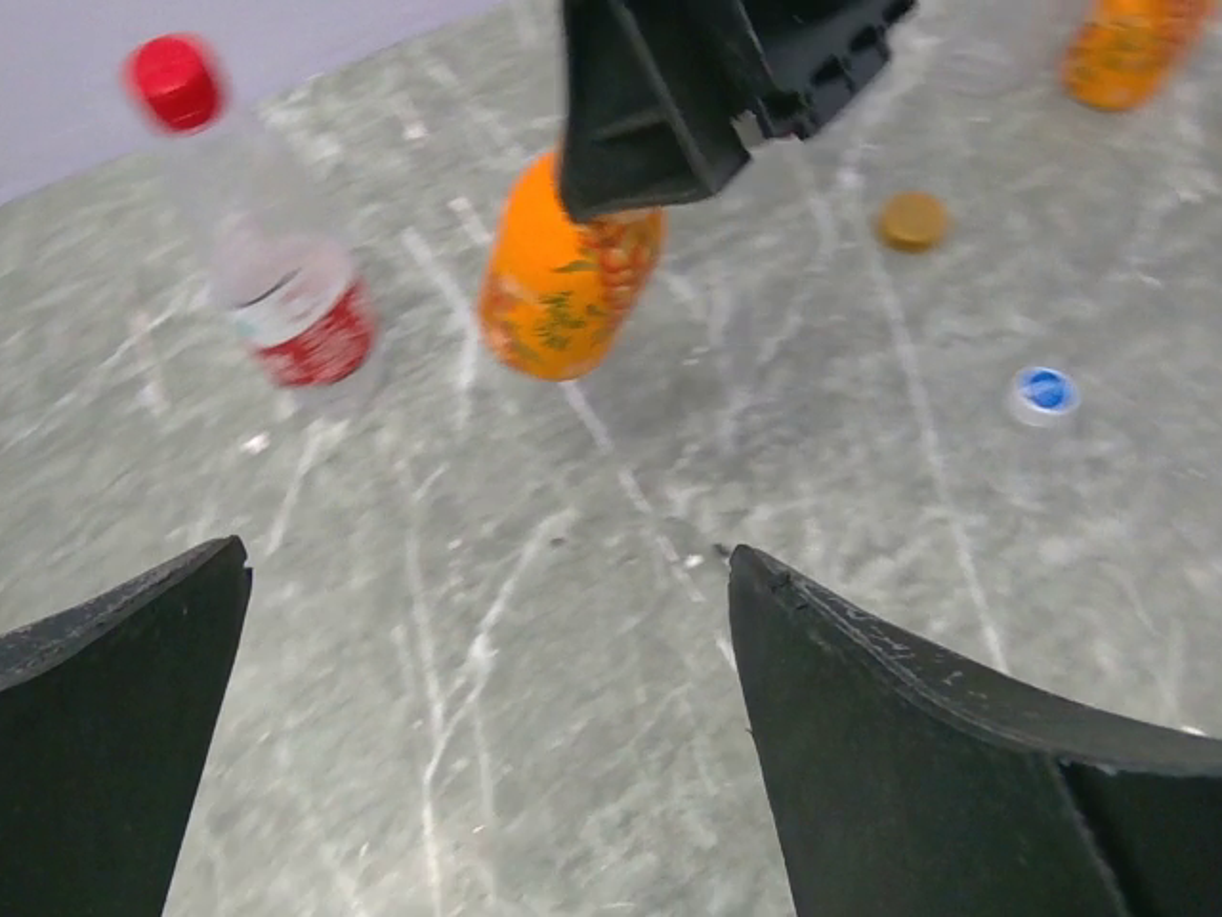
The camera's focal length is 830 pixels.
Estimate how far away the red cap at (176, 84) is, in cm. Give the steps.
True size ≈ 3.1 cm
Edge pixels: (137, 104), (216, 65)
Size in pixels = √((216 − 137)² + (104 − 65)²) = 88 px
Depth = focal length × true size ÷ size in pixels = 830 × 3.1 ÷ 88 = 29.2 cm
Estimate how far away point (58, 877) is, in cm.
9.1
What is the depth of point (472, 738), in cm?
40.8
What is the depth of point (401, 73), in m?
0.60
